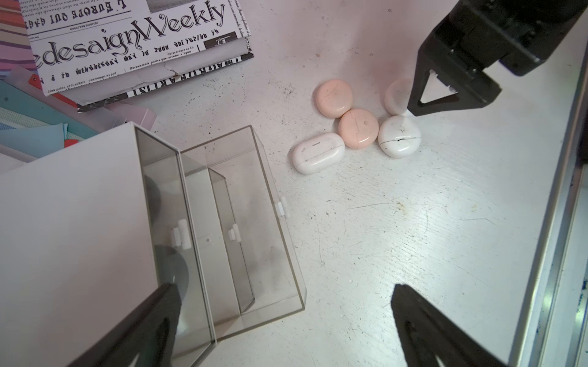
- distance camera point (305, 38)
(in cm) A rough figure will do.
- 31 centimeters
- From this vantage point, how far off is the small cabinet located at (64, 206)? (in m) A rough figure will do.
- 0.13 meters
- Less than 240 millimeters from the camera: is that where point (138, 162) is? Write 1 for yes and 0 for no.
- 1
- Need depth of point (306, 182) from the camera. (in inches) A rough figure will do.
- 11 inches
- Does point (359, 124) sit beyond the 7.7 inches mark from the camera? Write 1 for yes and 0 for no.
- 1
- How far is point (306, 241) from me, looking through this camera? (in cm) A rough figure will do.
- 25 centimeters
